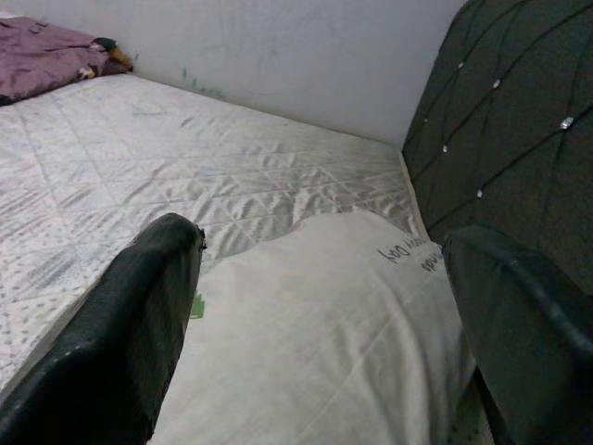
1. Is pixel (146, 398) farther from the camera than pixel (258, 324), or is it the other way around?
pixel (258, 324)
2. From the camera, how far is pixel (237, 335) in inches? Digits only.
13.7
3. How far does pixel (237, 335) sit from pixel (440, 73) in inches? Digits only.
42.1
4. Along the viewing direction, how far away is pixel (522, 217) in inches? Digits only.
21.9
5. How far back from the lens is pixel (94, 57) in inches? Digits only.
50.7
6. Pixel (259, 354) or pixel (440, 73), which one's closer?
pixel (259, 354)
